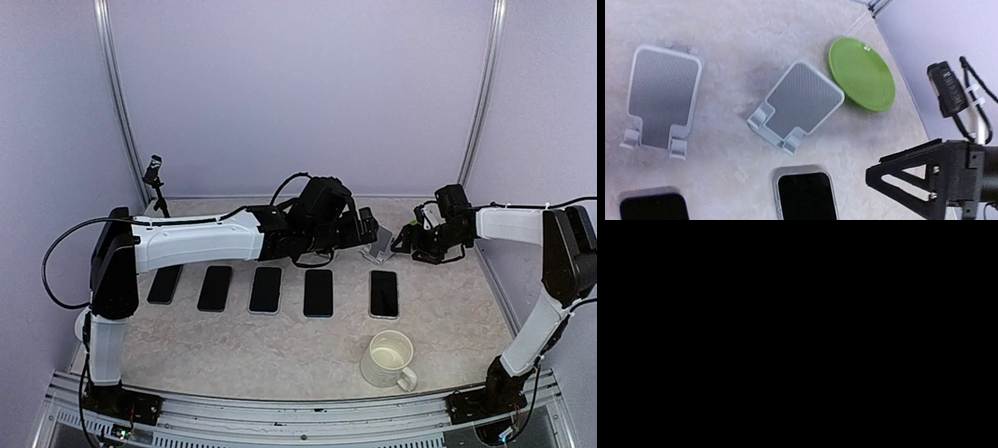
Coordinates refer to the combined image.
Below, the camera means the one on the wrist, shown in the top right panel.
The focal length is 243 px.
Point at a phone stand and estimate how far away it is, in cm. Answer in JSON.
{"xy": [797, 105], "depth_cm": 26.0}
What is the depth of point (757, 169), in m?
0.27
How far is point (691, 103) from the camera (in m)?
0.20
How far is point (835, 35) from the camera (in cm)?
44.6
